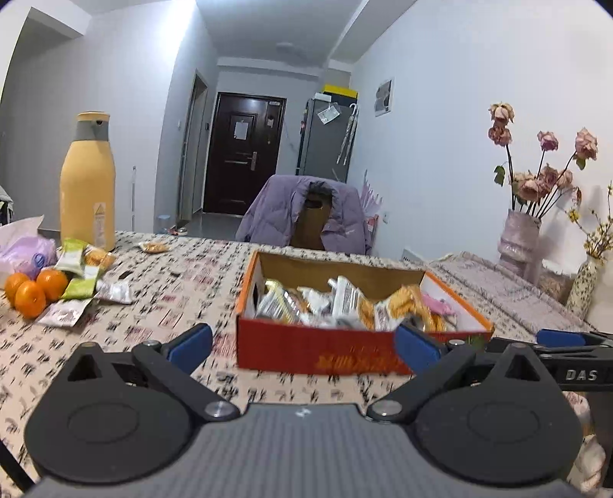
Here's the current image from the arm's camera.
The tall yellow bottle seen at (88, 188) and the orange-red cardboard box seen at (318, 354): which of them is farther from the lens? My answer is the tall yellow bottle.
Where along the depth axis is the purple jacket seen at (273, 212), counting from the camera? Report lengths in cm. Approximately 129.1 centimetres.
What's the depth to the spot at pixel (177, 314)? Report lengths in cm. 37.8 centimetres.
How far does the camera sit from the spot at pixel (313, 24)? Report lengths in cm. I'd say 252.5 centimetres.
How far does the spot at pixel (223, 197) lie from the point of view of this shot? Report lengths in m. Roughly 4.731 metres.
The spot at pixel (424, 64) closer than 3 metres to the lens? Yes.
